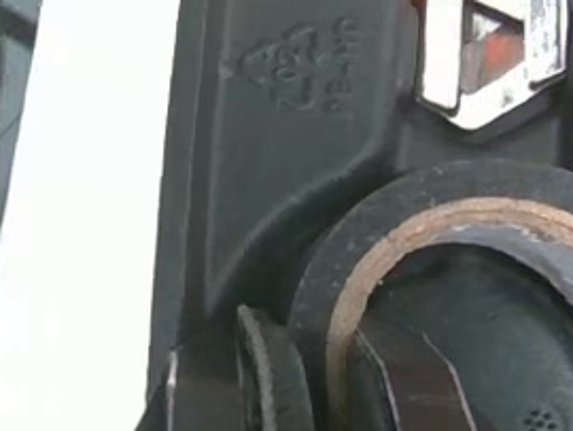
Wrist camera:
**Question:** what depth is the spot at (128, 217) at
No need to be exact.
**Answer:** 12 cm

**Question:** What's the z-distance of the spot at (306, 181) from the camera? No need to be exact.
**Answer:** 10 cm

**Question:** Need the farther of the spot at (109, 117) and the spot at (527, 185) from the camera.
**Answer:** the spot at (109, 117)

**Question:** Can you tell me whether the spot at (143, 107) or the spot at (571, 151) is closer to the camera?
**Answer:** the spot at (571, 151)

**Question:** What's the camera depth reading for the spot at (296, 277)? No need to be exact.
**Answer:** 10 cm

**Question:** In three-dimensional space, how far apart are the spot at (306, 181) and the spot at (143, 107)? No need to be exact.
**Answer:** 4 cm

